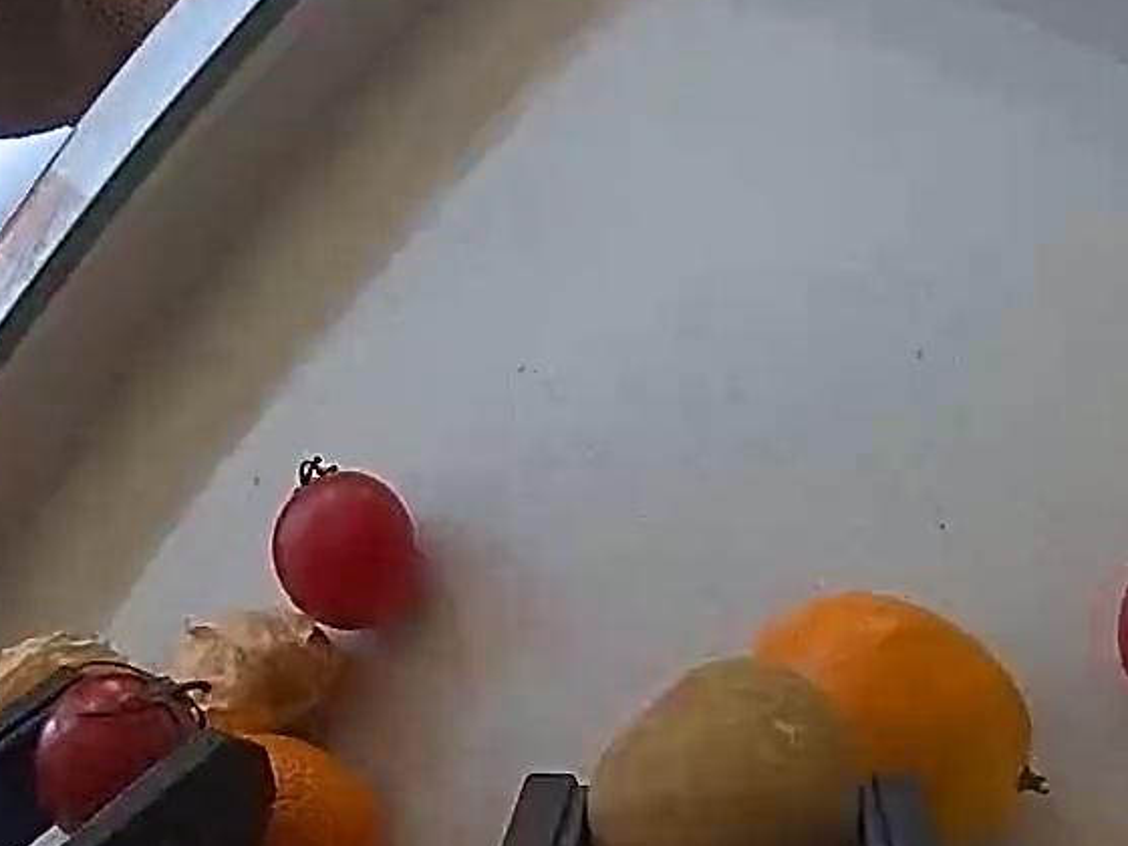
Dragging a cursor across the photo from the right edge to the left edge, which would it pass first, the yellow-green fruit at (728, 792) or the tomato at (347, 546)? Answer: The yellow-green fruit.
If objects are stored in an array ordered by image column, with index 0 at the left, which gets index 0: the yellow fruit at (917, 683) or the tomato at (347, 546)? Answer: The tomato.
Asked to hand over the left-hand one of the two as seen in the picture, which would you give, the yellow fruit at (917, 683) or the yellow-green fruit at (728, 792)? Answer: The yellow-green fruit.
